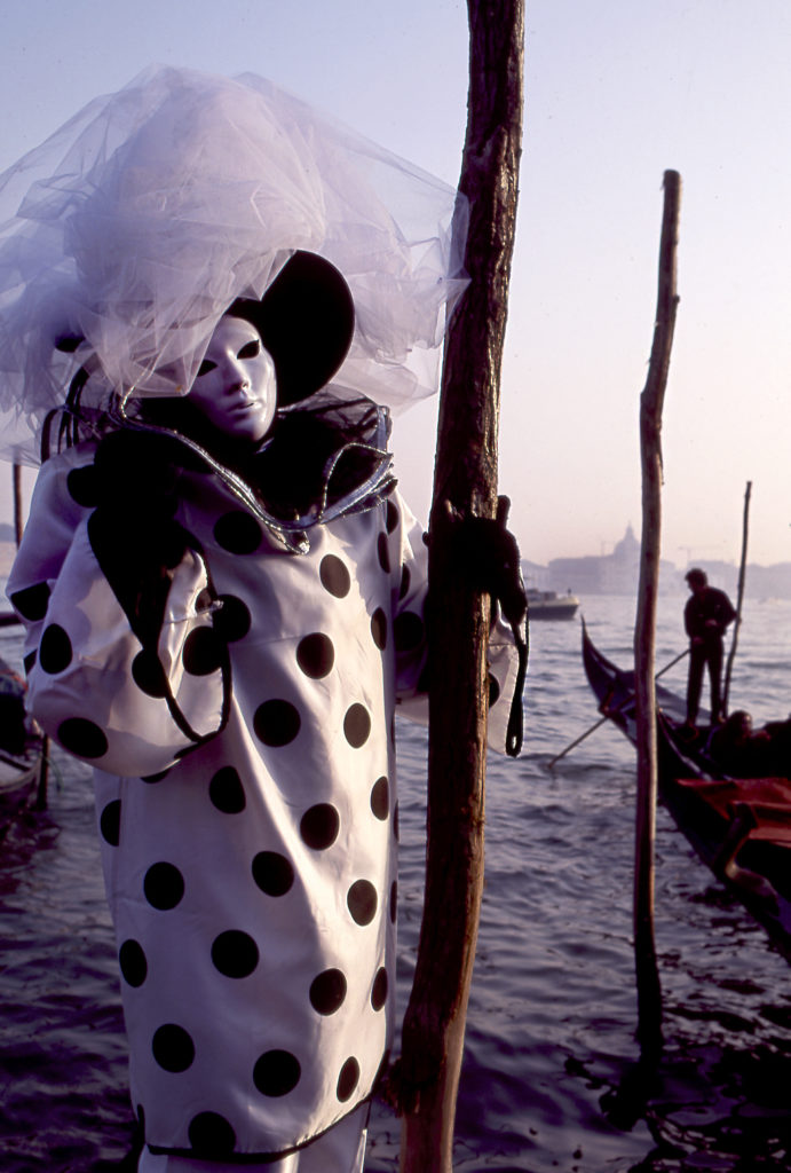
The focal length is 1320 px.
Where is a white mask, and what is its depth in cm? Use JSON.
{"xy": [236, 382], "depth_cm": 217.0}
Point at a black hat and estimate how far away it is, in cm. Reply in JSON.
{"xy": [302, 324], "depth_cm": 234.2}
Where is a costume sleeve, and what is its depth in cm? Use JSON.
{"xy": [104, 646], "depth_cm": 195.6}
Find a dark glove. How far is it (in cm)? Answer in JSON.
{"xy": [505, 589], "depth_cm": 232.4}
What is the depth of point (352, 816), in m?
2.184
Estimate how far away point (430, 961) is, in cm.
226.6
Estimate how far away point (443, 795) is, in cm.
229.9
